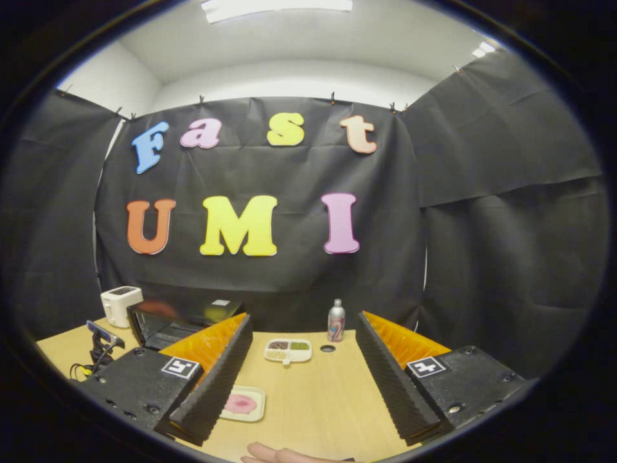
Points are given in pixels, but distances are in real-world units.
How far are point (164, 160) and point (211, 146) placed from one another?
280mm

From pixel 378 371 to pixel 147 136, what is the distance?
1413 mm

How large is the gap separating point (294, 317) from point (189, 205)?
29.71 inches

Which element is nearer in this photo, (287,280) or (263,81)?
(287,280)

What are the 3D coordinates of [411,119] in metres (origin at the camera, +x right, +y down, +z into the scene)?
(0.607, -0.748, 0.932)

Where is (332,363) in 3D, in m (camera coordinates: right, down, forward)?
(0.082, 0.481, 0.538)

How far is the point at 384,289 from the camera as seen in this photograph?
35.18 inches

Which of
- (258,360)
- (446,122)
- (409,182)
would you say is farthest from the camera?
(409,182)

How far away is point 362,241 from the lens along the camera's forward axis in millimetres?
917

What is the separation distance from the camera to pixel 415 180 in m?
0.947

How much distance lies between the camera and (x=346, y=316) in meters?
0.869

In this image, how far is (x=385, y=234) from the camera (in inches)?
36.39

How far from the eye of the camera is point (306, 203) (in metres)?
0.910

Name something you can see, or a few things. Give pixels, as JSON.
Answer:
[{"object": "strip light", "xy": [273, 4]}]

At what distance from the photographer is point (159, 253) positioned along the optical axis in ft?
2.580

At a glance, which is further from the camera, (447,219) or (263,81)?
(263,81)

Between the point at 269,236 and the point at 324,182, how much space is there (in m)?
0.373

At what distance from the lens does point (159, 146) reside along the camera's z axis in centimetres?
82.8
